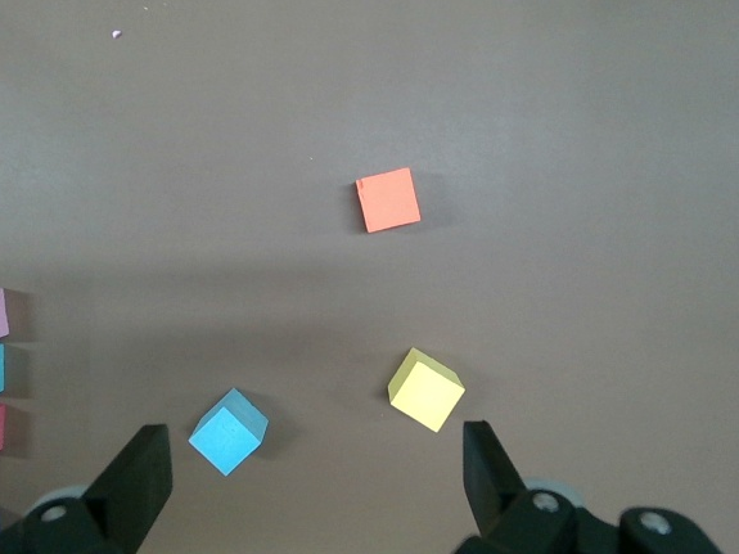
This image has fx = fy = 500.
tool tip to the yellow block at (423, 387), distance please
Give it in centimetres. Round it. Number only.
42
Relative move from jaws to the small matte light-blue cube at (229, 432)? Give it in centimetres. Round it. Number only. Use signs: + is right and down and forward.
(-12, 20, 38)
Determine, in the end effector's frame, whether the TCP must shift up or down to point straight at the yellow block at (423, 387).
down
